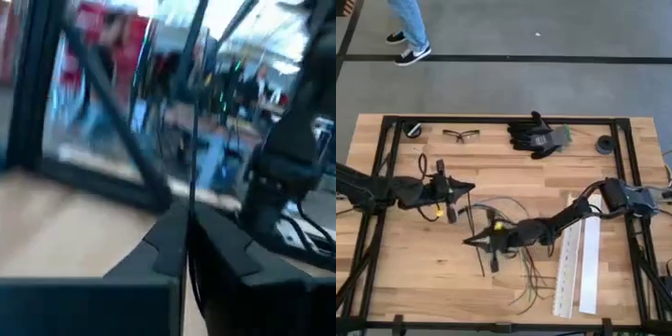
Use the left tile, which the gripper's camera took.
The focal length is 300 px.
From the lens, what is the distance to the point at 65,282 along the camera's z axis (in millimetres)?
35

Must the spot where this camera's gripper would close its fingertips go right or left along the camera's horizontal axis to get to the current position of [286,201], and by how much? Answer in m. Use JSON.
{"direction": "right", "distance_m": 0.158}

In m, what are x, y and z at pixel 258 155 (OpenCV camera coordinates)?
(0.122, -0.017, 0.415)

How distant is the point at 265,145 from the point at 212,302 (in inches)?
14.03

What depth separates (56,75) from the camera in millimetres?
415

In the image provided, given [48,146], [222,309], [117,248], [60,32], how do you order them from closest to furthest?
[222,309], [117,248], [60,32], [48,146]

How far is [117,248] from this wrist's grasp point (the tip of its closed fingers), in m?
0.245

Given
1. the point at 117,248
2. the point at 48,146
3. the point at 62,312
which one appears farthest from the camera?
the point at 48,146

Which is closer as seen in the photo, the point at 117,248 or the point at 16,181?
the point at 117,248

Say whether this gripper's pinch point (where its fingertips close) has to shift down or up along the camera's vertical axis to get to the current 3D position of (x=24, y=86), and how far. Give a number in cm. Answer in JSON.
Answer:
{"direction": "up", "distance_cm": 12.9}

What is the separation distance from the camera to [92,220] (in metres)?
0.378

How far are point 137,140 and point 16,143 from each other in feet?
0.565

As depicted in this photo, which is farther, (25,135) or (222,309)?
(25,135)

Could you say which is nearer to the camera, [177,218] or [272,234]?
[177,218]

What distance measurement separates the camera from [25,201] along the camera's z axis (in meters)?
0.372

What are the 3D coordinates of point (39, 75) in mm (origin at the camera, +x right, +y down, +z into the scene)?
(-174, -124, 406)

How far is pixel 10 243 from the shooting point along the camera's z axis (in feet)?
0.942

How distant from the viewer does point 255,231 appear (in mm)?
435

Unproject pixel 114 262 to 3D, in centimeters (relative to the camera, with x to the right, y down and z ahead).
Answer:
(-5.5, 9.7, 30.9)

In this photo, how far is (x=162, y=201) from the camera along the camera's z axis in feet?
1.442

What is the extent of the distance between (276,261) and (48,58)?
1.378 feet

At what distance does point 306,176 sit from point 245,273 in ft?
1.223

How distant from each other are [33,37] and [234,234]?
0.413 meters

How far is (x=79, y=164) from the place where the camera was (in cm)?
48.7

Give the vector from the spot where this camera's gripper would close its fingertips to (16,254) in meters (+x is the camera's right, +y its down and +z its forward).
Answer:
(-0.148, 0.061, 0.167)

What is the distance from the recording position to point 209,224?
0.280ft

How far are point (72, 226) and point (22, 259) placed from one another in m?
0.083
